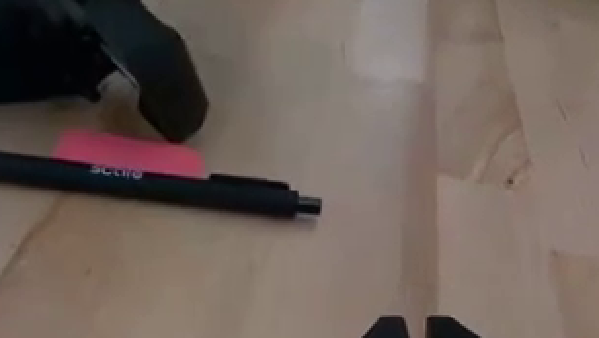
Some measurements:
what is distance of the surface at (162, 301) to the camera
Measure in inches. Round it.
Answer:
8
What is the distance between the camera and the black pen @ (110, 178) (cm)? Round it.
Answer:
23
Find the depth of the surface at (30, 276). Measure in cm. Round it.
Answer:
20
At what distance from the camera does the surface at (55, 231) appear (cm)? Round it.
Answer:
22
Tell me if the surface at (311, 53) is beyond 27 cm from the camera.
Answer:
Yes
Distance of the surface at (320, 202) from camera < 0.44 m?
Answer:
Yes
